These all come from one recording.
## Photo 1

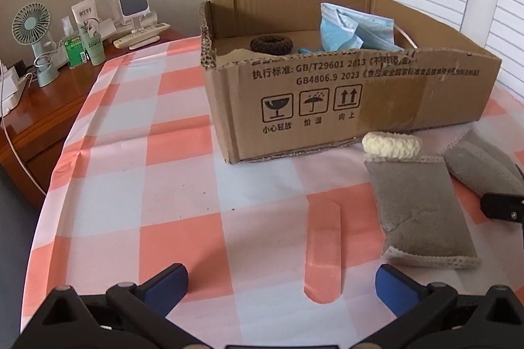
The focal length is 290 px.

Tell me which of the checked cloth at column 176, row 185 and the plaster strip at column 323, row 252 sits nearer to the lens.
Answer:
plaster strip
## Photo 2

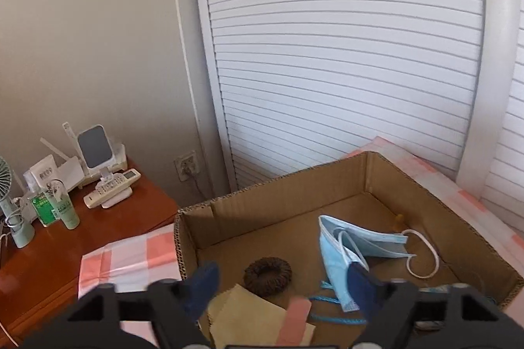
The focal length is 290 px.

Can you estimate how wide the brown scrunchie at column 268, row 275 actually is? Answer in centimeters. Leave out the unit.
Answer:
4.7
